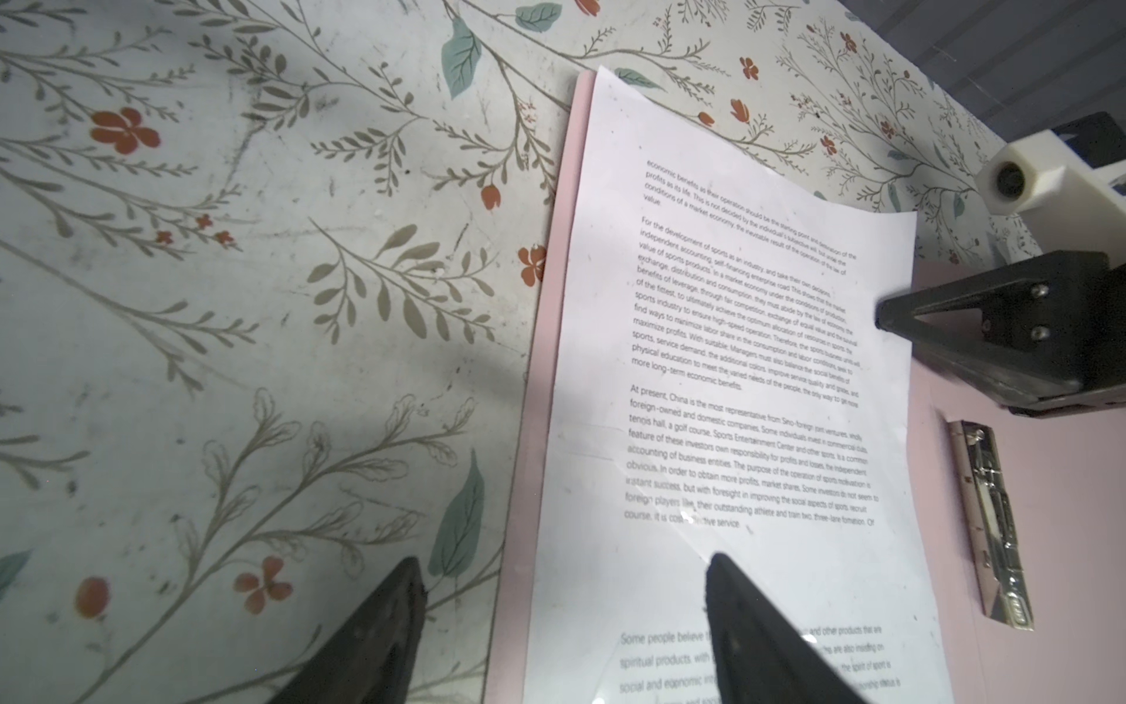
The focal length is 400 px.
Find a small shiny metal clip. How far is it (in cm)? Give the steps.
Position in the image: (1003, 585)
Edges: (969, 530), (1013, 521)
Size in pixels = sqrt((1013 - 969)**2 + (530 - 521)**2) = 45 px
Real size ~ 2.4 cm
Depth = focal length * real size / size in pixels = 400 * 2.4 / 45 = 21.3 cm
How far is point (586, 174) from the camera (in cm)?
17.8
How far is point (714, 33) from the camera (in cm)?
24.8
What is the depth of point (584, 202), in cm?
17.3
